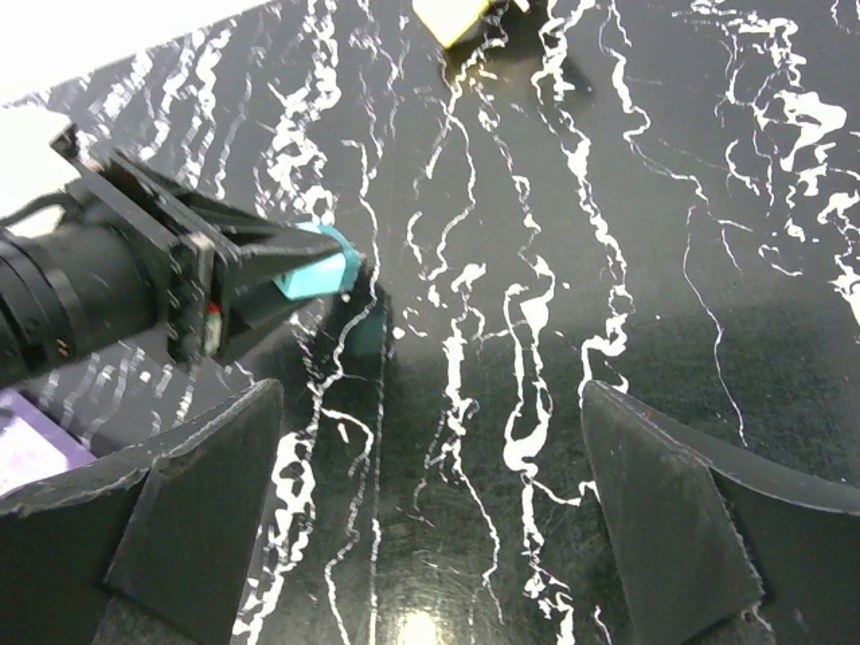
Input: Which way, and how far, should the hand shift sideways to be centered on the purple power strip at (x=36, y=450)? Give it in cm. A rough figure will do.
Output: left 24
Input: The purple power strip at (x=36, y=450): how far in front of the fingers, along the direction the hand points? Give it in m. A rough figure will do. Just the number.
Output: 0.07
